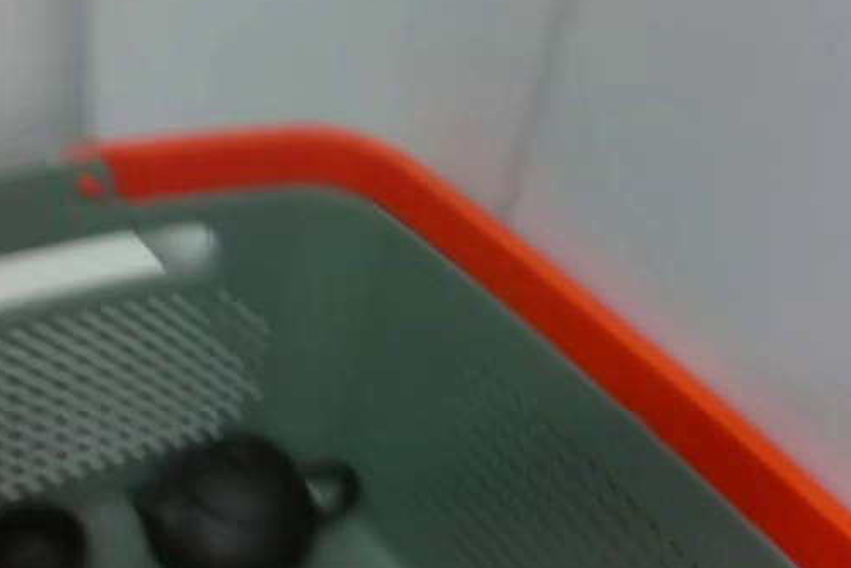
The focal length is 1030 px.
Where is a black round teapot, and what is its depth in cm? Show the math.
Pixel: (234, 514)
Edges: (190, 450), (301, 561)
Apparent span = √((301 - 190)² + (561 - 450)²) = 157 px
Real span ≈ 7.1 cm
Depth = focal length × real span / apparent span = 1030 × 7.1 / 157 = 46.6 cm
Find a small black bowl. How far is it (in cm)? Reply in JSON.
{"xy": [33, 546], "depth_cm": 45.9}
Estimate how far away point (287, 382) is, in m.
0.508
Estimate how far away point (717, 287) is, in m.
0.344
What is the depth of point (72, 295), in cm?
42.7
